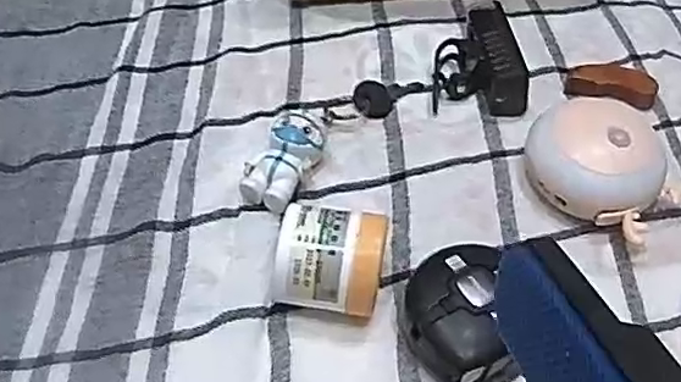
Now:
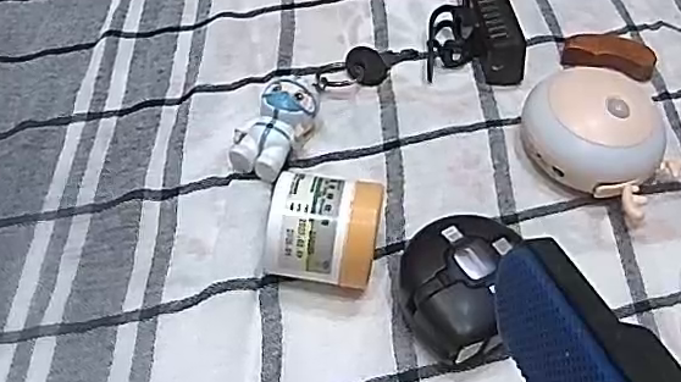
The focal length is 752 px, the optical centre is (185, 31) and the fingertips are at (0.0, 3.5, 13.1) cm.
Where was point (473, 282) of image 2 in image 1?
[475, 309]
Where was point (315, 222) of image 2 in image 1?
[322, 252]
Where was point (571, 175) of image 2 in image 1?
[573, 203]
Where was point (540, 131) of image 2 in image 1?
[542, 161]
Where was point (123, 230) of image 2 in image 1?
[136, 259]
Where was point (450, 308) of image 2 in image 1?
[453, 334]
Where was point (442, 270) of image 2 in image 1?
[445, 297]
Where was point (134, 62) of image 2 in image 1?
[146, 97]
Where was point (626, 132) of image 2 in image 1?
[627, 160]
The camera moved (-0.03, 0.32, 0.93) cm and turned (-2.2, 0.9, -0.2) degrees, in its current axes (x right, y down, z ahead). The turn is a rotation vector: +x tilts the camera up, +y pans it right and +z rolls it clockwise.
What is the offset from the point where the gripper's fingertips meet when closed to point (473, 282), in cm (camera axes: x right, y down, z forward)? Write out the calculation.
Match in image 1: (475, 309)
Lens distortion: too large to triangulate
Estimated depth ≈ 23.9 cm
Right of the camera ≈ 10.1 cm
Down from the camera ≈ 8.8 cm
From the fingertips = (right, down, depth) - fingertips = (10.1, 8.8, 23.9) - (0.0, 3.5, 13.1) = (10.1, 5.3, 10.8) cm
Between the fingers? no
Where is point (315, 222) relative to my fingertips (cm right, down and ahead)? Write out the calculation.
Match in image 1: (322, 252)
Lens distortion: small
With the camera's turn undone = (322, 252) rotated by (2.2, -0.9, 0.2) degrees = (308, 221)
Disparity in x = 308 - 315 = -7 px, too small to triangulate
Estimated depth ≈ 25.6 cm
Right of the camera ≈ 4.6 cm
Down from the camera ≈ 6.7 cm
From the fingertips = (right, down, depth) - fingertips = (4.6, 6.7, 25.6) - (0.0, 3.5, 13.1) = (4.6, 3.2, 12.5) cm
Between the fingers? no
